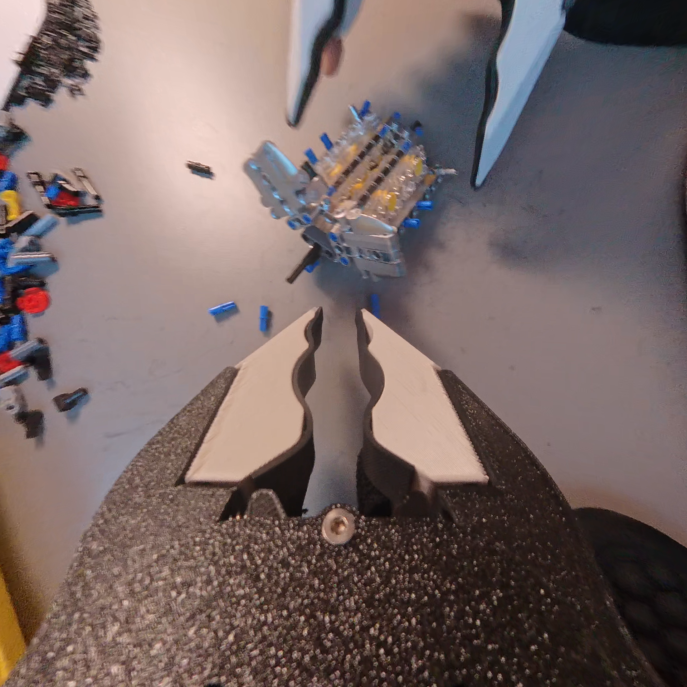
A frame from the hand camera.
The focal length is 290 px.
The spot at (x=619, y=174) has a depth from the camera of 197 millimeters.
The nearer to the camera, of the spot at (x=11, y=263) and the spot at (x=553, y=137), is the spot at (x=11, y=263).
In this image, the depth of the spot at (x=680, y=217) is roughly 192 millimeters.
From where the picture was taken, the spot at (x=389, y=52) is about 210 millimeters away.
